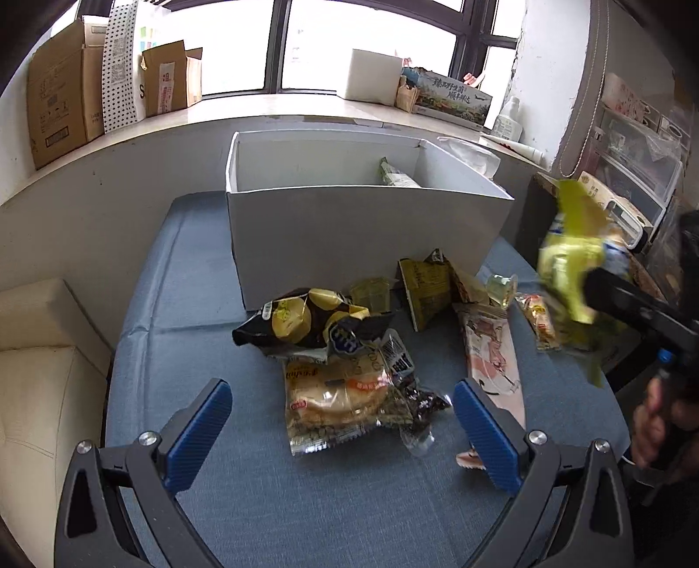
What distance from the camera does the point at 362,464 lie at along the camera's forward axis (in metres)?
0.166

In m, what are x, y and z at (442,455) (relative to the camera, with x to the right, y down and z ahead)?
(0.076, 0.118, 0.174)

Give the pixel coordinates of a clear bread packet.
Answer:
(336, 401)

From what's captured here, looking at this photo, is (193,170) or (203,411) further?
(193,170)

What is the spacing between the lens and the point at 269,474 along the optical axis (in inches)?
5.99

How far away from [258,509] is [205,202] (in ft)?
1.398

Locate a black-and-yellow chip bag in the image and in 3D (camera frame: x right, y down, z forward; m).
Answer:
(302, 323), at (-0.027, 0.013, 0.168)

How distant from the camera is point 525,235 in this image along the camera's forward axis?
28.05 inches

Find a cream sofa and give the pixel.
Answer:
[39,393]

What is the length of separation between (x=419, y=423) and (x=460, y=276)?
0.159 meters

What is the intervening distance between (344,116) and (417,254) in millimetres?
308

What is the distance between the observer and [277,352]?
173mm

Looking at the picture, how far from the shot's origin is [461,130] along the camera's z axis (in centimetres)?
56.7

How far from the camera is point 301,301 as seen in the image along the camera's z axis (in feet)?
0.567

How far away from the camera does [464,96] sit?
606 mm

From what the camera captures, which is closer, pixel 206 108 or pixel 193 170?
pixel 193 170

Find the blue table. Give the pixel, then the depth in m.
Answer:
(305, 502), 0.142 m

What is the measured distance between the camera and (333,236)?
209mm

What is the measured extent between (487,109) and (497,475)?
1.030 m

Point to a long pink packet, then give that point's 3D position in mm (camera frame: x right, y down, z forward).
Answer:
(489, 349), at (134, 44, 222)

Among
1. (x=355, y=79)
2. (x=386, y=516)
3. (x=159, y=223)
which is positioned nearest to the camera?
(x=386, y=516)

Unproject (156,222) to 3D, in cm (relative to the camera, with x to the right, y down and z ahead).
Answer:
(-36.0, -15.3, 40.4)
